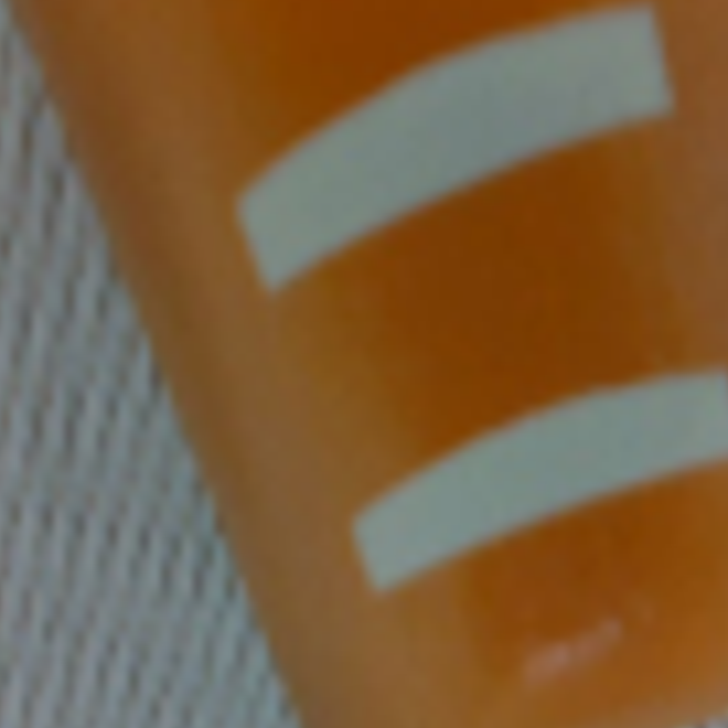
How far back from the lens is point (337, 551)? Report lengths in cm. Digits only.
8.1
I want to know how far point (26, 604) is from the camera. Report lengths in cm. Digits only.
11.7
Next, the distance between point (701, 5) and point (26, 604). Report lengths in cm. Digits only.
7.5
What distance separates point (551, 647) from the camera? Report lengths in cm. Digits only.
8.1
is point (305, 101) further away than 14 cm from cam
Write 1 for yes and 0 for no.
0
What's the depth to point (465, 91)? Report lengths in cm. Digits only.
7.0
